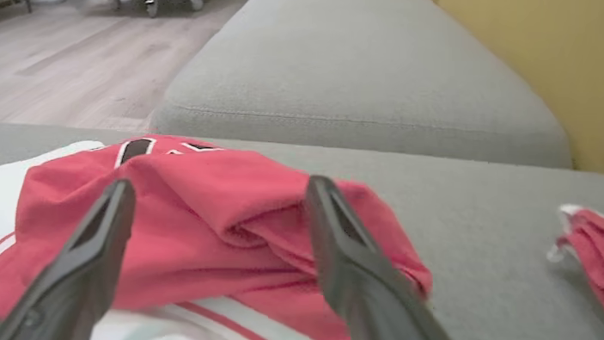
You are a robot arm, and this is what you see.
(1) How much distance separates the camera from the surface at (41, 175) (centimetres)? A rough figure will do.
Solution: 20 cm.
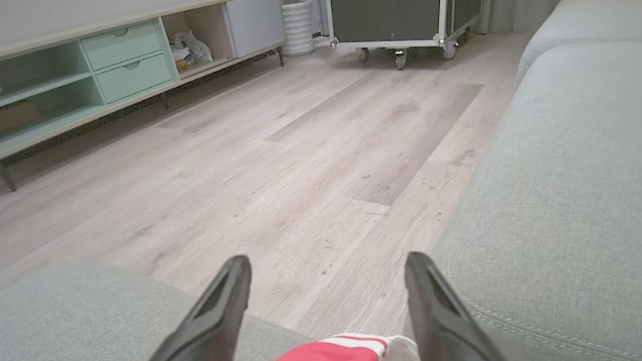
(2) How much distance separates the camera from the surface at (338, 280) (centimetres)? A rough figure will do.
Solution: 87 cm.
